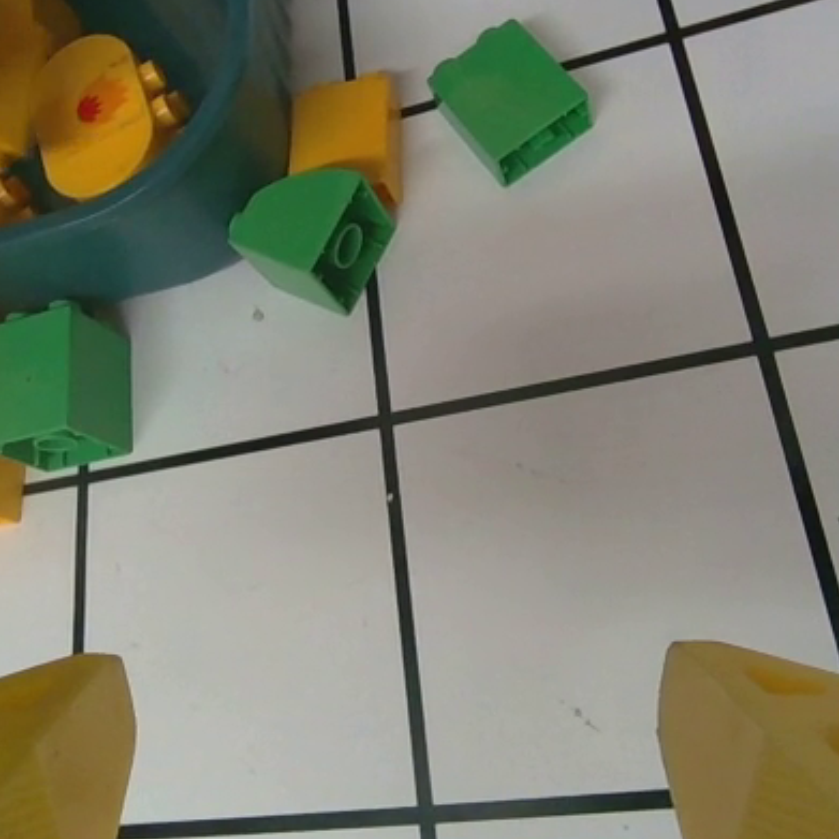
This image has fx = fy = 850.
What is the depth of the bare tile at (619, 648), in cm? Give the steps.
True size ≈ 9.4 cm
Opposite edges: (572, 396), (646, 786)
Apparent size = √((646 - 572)² + (786 - 396)²) = 397 px
Distance = focal length · true size / apparent size = 850 · 9.4 / 397 = 20.1 cm
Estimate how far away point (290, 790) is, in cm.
21.4
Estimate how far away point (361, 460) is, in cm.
23.6
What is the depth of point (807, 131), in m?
0.225
